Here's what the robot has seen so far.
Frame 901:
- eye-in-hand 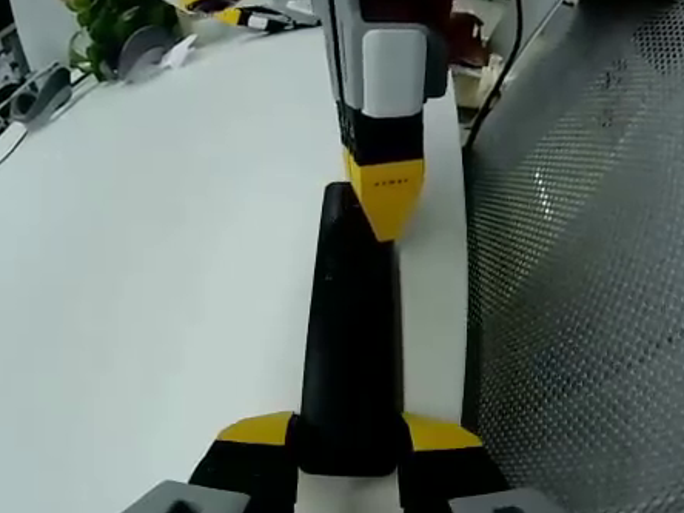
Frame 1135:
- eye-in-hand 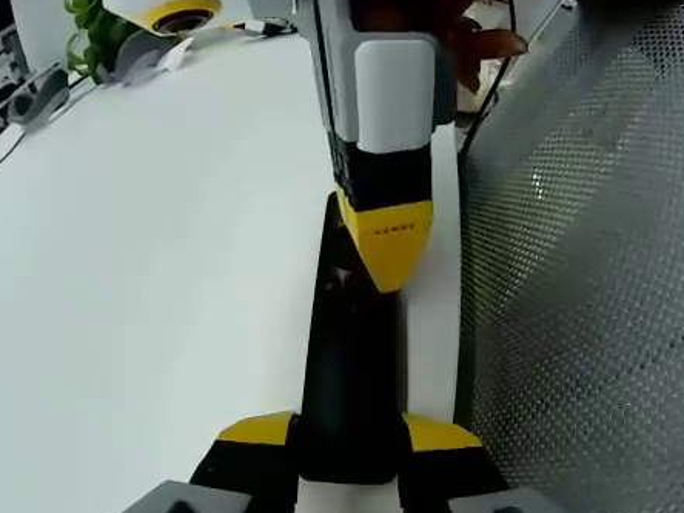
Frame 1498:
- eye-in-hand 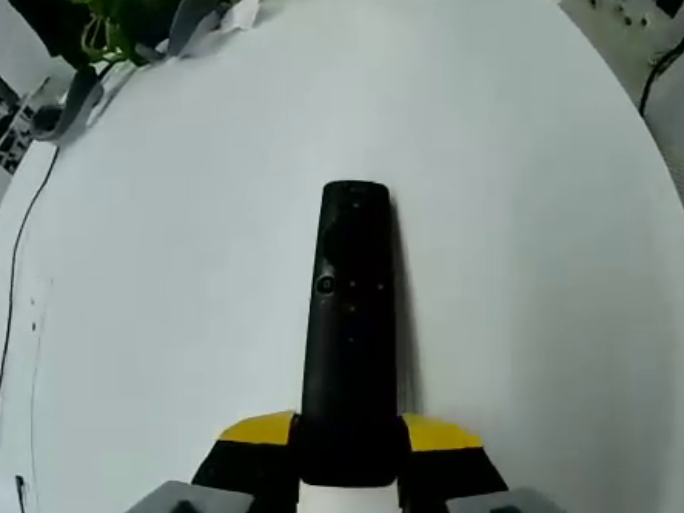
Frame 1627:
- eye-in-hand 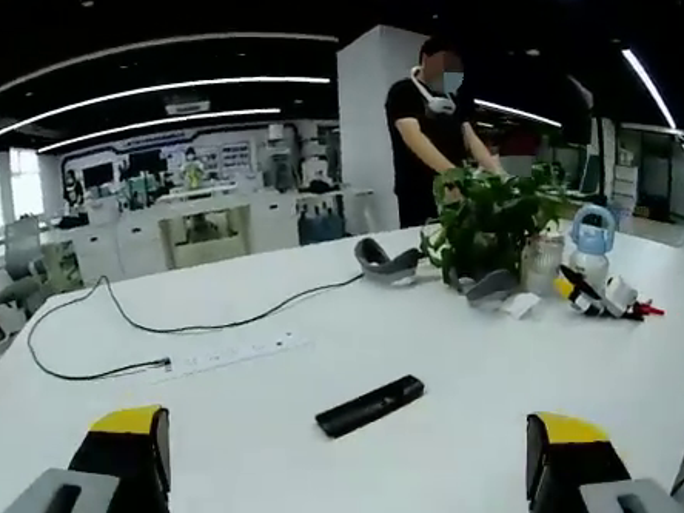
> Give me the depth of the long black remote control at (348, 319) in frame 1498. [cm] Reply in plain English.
Looking through the camera, the long black remote control at (348, 319) in frame 1498 is about 12.2cm away.
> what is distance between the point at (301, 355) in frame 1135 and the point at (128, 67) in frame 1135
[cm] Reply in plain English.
The straight-line distance between the point at (301, 355) in frame 1135 and the point at (128, 67) in frame 1135 is 52.3cm.
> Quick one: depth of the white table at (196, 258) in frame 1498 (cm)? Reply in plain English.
The depth of the white table at (196, 258) in frame 1498 is 20.3cm.
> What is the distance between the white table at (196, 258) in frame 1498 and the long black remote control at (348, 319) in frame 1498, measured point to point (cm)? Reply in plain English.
The direct distance between the white table at (196, 258) in frame 1498 and the long black remote control at (348, 319) in frame 1498 works out to 13.1cm.
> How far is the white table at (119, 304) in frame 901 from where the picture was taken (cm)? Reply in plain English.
Looking through the camera, the white table at (119, 304) in frame 901 is about 16.1cm away.
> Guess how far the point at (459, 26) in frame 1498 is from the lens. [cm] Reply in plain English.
The estimated depth of the point at (459, 26) in frame 1498 from the camera is 24.5cm.
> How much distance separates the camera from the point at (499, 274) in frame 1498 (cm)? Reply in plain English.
The picture puts the point at (499, 274) in frame 1498 at a depth of 15.3cm.
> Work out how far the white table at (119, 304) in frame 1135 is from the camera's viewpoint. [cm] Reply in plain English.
The camera's distance to the white table at (119, 304) in frame 1135 comes out to 16.0cm.
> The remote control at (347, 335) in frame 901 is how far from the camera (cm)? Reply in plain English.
Seen from the camera, the remote control at (347, 335) in frame 901 lies at a depth of 13.5cm.
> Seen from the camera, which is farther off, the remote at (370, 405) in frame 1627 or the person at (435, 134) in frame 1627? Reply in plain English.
Comparing the remote at (370, 405) in frame 1627 with the person at (435, 134) in frame 1627, the object at greater depth is the person.
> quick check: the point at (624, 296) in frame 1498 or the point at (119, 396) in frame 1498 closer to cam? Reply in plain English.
Weighing the point at (624, 296) in frame 1498 against the point at (119, 396) in frame 1498 for camera distance, the nearer is the point at (624, 296) in frame 1498.
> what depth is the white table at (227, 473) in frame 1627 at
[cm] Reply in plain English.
The camera's distance to the white table at (227, 473) in frame 1627 comes out to 28.4cm.
